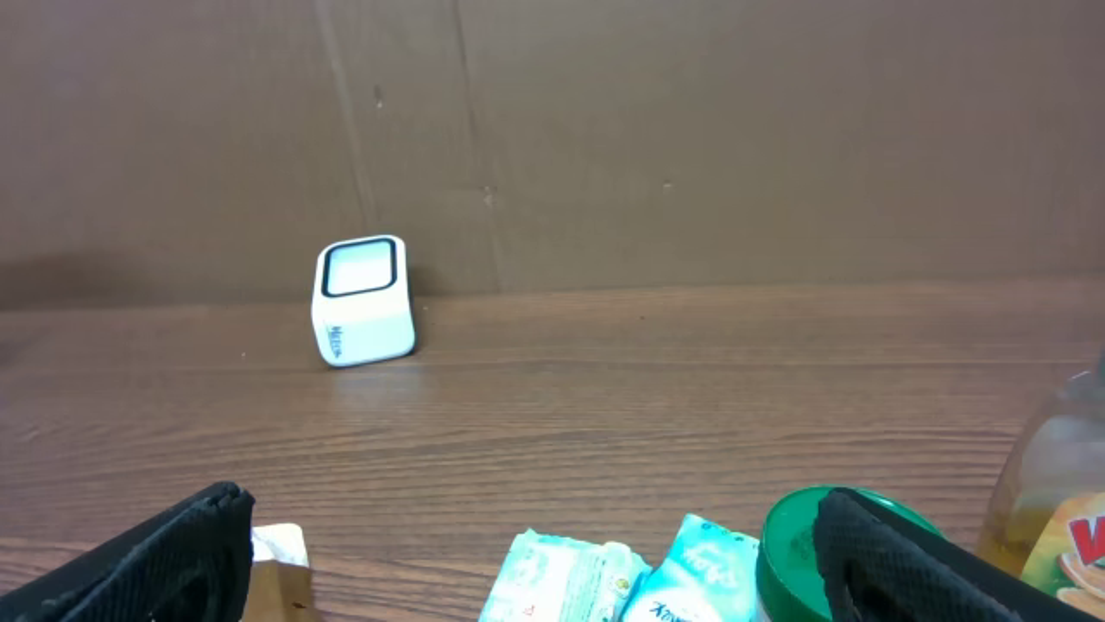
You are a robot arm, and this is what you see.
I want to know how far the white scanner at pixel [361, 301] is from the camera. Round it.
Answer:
20 inches
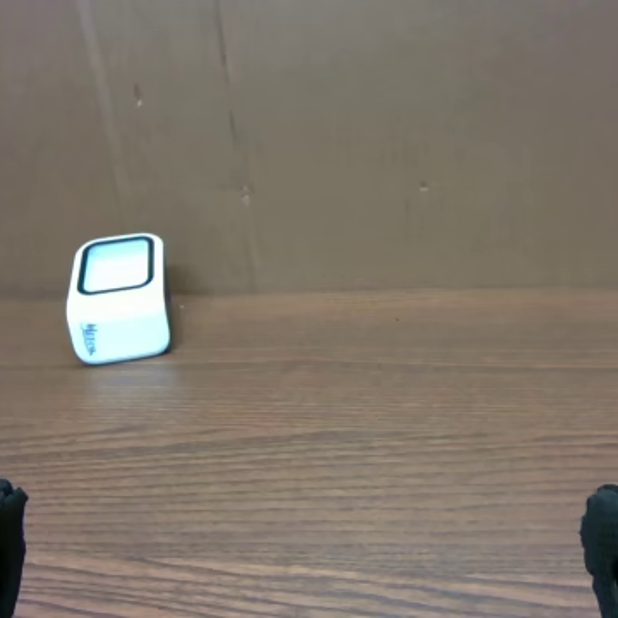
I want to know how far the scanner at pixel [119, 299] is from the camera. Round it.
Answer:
20 inches
